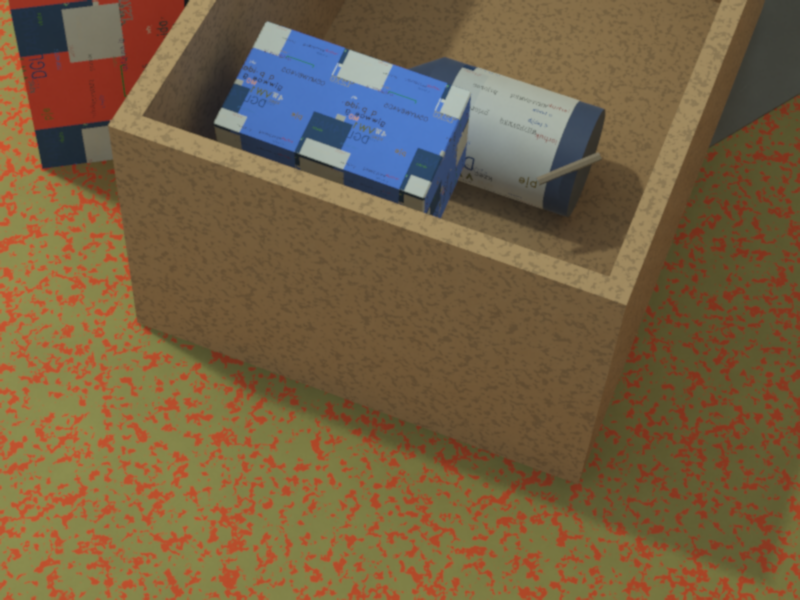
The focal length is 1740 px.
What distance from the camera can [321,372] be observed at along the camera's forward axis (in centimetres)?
93.6

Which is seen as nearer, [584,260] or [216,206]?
[216,206]

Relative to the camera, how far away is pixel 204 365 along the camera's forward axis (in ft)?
3.15

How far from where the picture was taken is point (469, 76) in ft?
3.26

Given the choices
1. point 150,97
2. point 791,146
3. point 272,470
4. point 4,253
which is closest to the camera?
point 150,97

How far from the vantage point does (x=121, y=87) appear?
0.99m

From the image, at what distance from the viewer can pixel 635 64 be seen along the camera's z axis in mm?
1091

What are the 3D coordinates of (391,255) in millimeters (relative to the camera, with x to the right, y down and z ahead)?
(-4, -21, 824)

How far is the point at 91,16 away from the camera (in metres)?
0.94

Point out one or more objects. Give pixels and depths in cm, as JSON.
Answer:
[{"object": "box", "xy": [348, 119], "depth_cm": 88.4}]

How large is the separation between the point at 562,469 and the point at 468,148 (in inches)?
7.61

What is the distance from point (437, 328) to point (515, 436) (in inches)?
3.47

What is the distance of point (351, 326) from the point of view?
2.912 ft

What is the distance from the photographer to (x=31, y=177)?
1.03m

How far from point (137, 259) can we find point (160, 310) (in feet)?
0.14

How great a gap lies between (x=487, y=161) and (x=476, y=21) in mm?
156

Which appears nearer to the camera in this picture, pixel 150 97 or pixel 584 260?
pixel 150 97

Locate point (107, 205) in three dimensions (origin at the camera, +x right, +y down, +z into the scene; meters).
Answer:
(-0.171, -0.055, 1.018)
